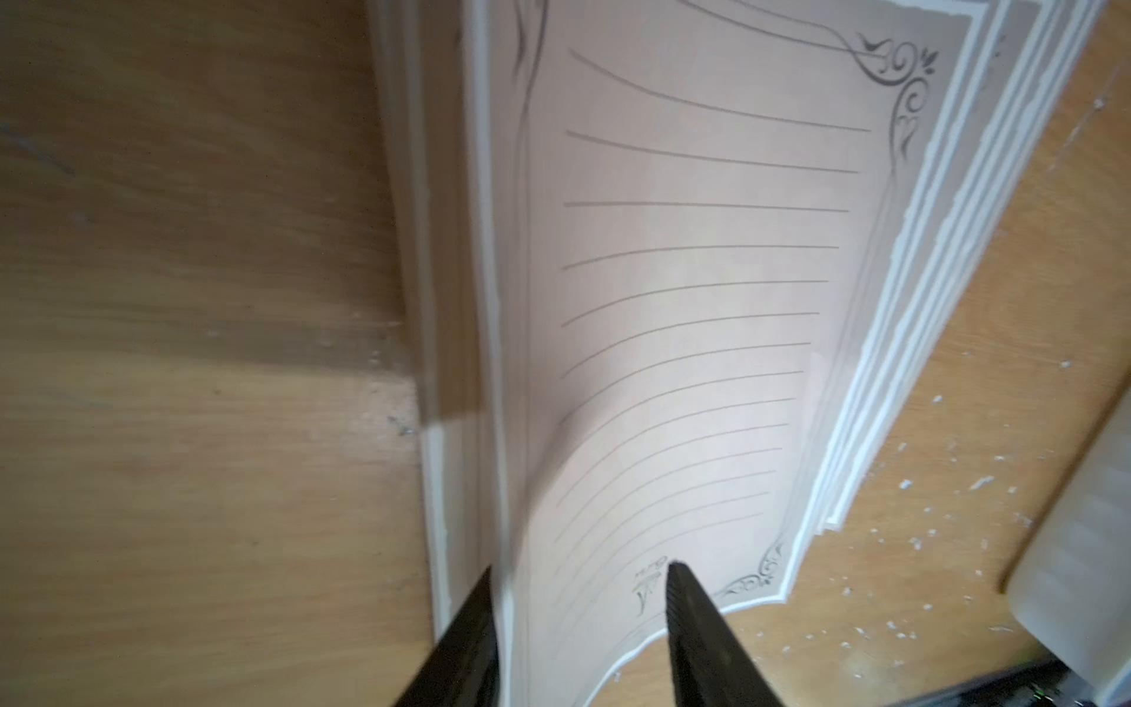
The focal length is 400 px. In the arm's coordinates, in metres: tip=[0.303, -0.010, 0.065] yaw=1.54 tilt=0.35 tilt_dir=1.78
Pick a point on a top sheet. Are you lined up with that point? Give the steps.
Top sheet: at (673, 307)
Spot straight below the gripper: (530, 454)
Offset right in the picture ≈ 0.047 m
Offset up in the picture ≈ 0.048 m
Picture right, in the arm's axes = (cos(yaw), sin(yaw)) = (cos(1.54), sin(1.54)) = (0.031, 1.000)
Picture up, in the arm's axes = (-sin(yaw), cos(yaw)) = (-1.000, 0.031)
Move = offset right × picture right + offset up × picture up = 0.047 × (0.031, 1.000) + 0.048 × (-1.000, 0.031) = (-0.047, 0.048) m
New position = tip + move = (0.303, -0.010) + (-0.047, 0.048) = (0.256, 0.038) m
Length of the move = √((-0.047)² + 0.048²) = 0.067 m
Lined up (within 0.02 m)? 0.067 ≥ 0.02, so no
